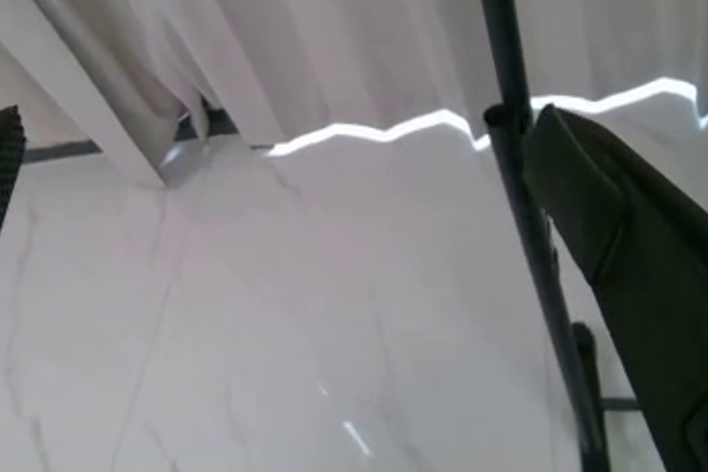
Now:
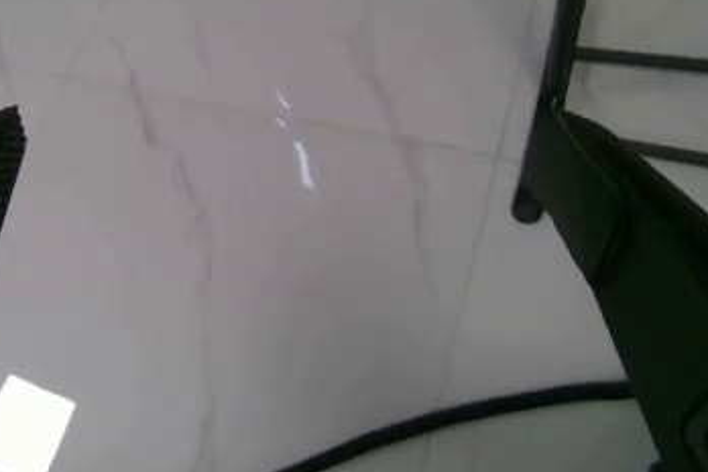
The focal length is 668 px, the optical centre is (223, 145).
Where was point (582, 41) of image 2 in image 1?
[605, 392]
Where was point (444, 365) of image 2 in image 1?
out of view
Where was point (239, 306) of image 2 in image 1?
out of view
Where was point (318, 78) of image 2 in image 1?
[356, 453]
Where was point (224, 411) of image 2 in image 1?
out of view
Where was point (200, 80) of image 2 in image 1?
[240, 467]
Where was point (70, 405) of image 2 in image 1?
out of view
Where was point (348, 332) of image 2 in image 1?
out of view
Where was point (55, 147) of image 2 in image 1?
out of view
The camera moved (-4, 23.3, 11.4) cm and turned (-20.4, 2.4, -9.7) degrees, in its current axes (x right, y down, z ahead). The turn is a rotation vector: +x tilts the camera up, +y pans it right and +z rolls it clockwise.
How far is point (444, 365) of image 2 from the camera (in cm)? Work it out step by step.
Same point in image 1: out of view, so can't triangulate
Depth by eye: about 86.0 cm
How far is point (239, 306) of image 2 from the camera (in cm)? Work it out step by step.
Same point in image 1: out of view, so can't triangulate
Depth by eye: about 97.2 cm
